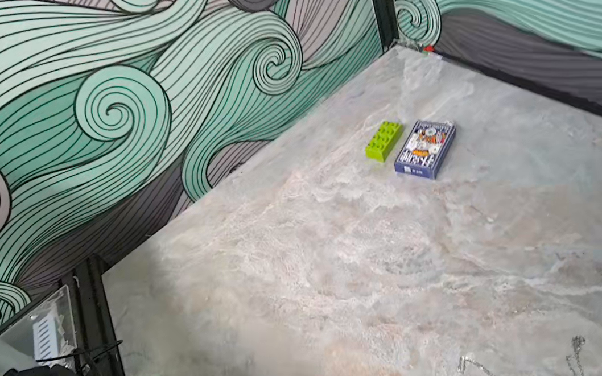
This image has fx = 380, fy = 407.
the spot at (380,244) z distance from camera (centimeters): 52
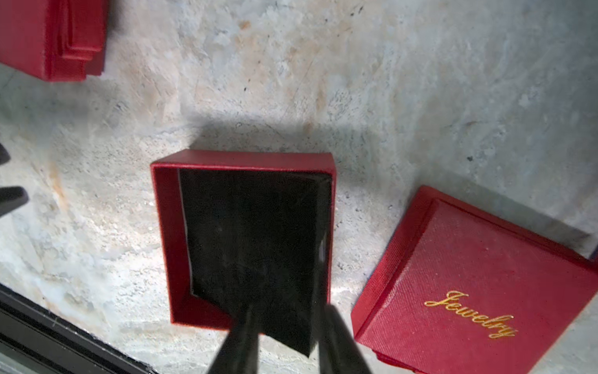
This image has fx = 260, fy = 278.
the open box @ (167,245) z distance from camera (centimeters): 13
